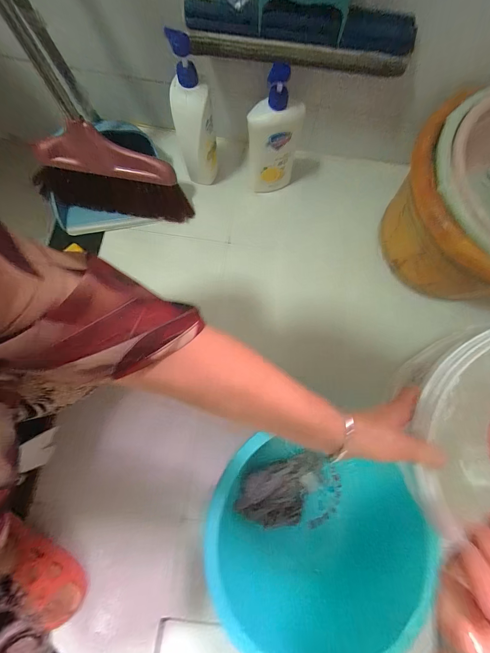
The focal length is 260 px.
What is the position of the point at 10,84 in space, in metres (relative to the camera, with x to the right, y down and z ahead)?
(-0.561, -0.595, 0.626)

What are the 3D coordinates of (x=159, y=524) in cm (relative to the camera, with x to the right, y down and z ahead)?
(-16.7, 39.6, 59.8)

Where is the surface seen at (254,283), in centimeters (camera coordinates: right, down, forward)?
(2.9, -11.4, 63.9)

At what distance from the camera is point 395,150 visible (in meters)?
0.623

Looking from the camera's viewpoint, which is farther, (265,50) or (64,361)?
(265,50)

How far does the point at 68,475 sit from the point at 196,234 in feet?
1.921

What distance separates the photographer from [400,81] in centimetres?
47.8

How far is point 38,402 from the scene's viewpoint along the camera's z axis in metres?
0.287

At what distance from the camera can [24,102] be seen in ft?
2.179

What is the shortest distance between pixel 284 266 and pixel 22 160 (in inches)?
35.52

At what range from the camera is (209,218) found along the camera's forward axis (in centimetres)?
64.9

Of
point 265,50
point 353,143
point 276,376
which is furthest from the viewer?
point 353,143

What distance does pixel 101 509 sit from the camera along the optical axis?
0.599 metres

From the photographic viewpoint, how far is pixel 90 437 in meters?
0.619

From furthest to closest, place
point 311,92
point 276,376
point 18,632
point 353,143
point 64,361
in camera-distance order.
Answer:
point 353,143 → point 311,92 → point 18,632 → point 276,376 → point 64,361

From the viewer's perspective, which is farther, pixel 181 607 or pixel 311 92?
pixel 181 607

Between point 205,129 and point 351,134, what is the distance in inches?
14.65

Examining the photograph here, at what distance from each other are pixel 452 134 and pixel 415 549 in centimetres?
69.5

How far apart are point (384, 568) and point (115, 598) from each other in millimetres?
490

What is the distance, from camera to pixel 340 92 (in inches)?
19.04

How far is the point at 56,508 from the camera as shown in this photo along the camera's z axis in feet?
1.924

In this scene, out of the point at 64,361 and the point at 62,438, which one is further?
the point at 62,438

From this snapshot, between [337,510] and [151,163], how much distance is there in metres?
0.807
